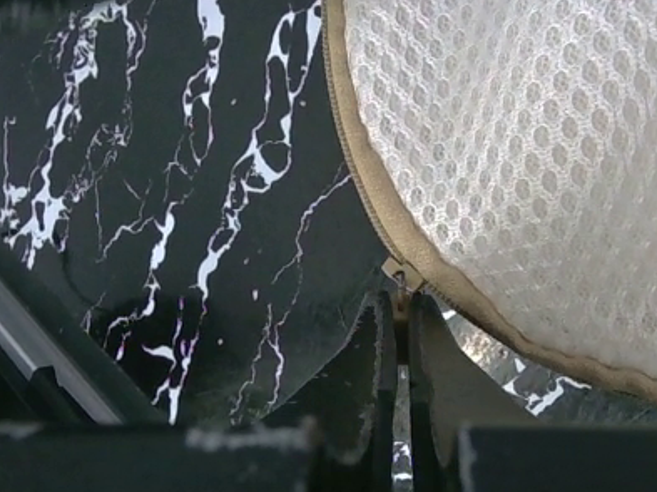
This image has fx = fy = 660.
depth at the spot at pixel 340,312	260 mm.
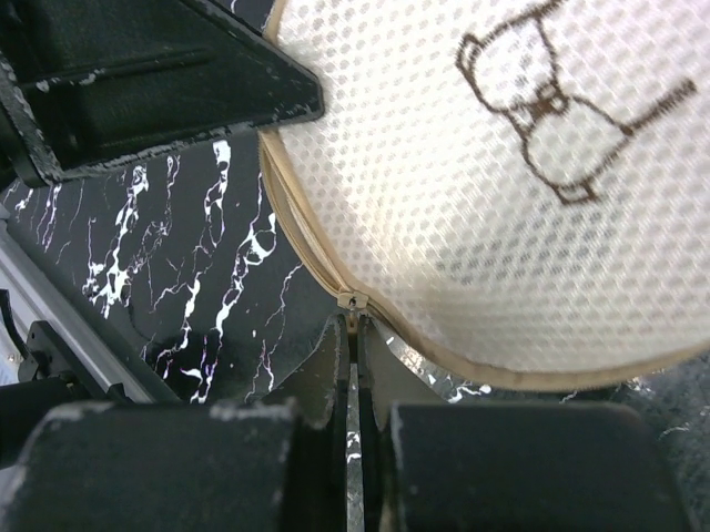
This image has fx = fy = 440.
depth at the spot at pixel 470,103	112 mm.
